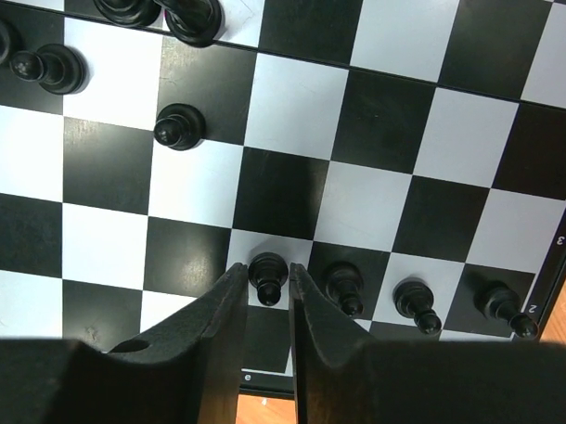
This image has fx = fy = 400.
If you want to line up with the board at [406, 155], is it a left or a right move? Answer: right
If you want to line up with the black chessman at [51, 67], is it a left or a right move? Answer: left
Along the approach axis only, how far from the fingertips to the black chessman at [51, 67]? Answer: 3.0 cm
